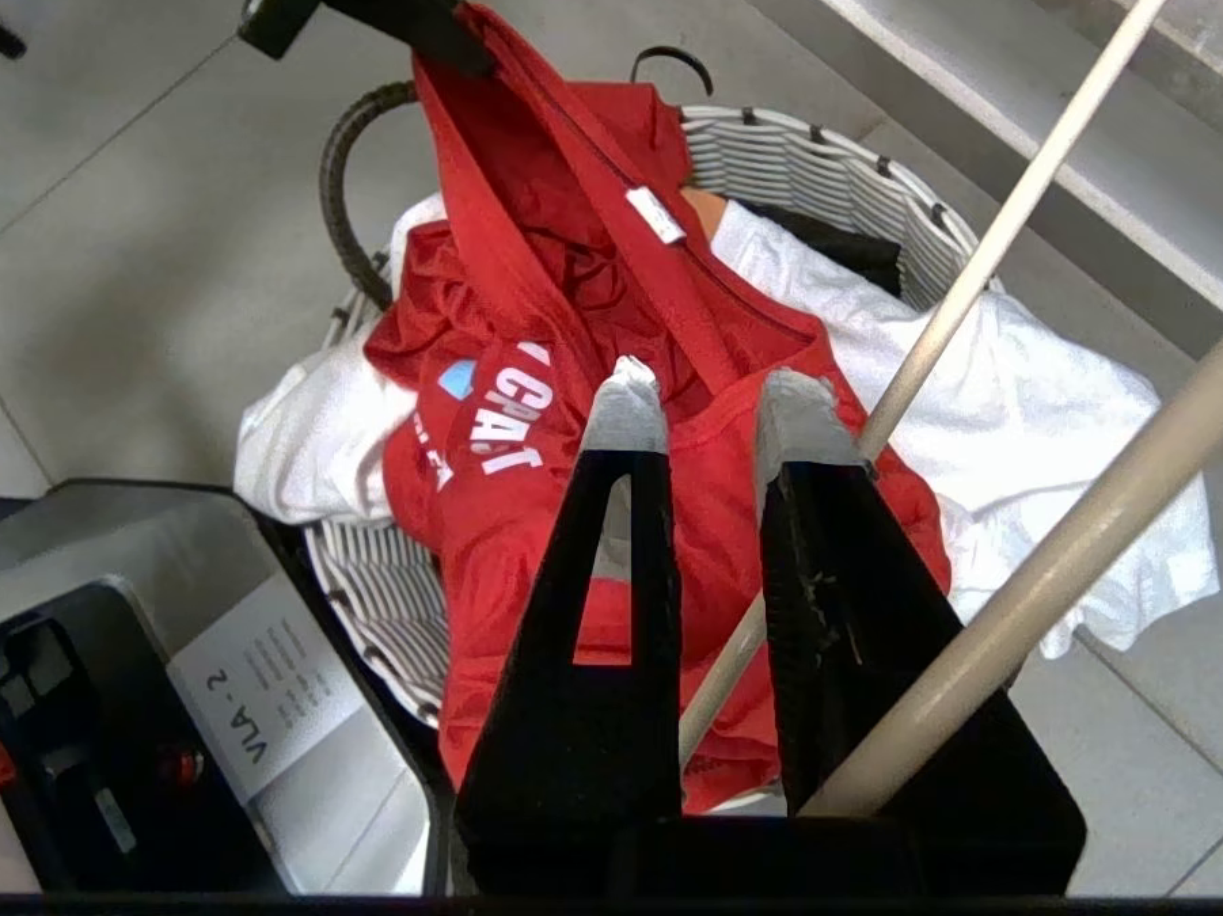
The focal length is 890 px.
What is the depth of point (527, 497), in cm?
39.5
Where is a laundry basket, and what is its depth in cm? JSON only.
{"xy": [774, 160], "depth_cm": 48.7}
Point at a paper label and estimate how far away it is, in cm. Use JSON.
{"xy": [268, 690], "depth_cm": 52.5}
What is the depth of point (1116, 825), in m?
0.65
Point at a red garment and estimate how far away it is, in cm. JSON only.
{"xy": [551, 289], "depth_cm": 39.0}
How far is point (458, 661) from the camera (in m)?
0.40
